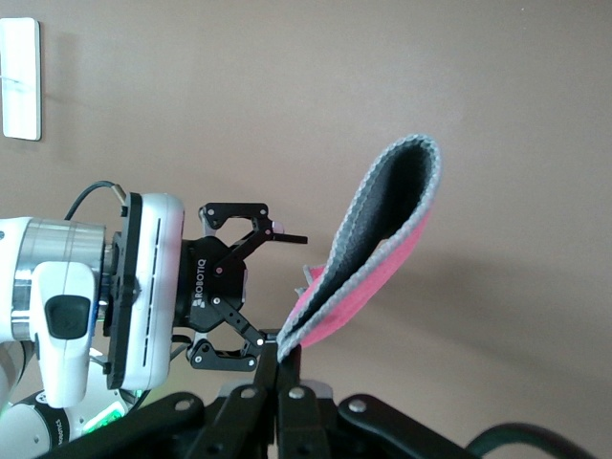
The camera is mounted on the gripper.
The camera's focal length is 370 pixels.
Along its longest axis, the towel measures 9.5 cm.
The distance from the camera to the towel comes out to 15.2 cm.
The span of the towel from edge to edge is 3.0 cm.
